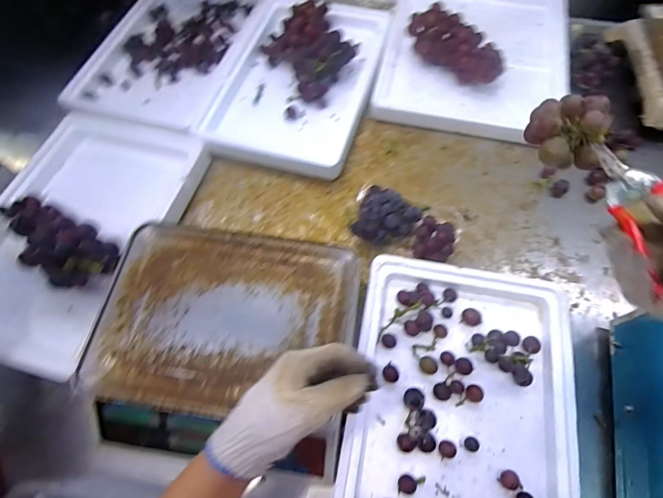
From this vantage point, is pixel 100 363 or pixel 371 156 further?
pixel 371 156

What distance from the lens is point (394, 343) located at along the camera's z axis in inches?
22.50

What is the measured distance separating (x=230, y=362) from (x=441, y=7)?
78.8cm

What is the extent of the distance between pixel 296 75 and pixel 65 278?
563 mm

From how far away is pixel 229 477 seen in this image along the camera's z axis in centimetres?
31.0

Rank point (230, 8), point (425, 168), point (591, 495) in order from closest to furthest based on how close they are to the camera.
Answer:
point (591, 495) → point (425, 168) → point (230, 8)

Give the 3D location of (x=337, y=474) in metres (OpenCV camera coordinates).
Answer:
(0.009, 0.286, 0.484)

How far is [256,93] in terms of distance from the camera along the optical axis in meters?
0.833

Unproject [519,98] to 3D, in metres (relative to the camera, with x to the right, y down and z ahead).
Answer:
(0.396, -0.315, 0.782)

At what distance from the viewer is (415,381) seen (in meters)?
0.554

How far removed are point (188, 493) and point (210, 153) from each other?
0.594 metres

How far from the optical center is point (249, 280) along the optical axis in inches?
21.38

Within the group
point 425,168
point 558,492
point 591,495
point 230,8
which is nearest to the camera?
point 558,492

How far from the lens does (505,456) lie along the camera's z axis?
1.673 feet

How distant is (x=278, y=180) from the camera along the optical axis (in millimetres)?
750

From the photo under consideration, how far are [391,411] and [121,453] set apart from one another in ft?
1.272

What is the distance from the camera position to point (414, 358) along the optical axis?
0.569 metres

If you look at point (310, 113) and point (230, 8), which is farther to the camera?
point (230, 8)

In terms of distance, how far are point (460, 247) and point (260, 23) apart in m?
0.712

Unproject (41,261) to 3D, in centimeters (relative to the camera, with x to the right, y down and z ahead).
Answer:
(-43.8, 1.9, 60.3)

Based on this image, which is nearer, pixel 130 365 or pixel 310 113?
pixel 130 365

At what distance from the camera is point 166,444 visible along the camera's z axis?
0.526 m

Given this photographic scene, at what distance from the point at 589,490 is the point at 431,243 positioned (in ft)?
1.373
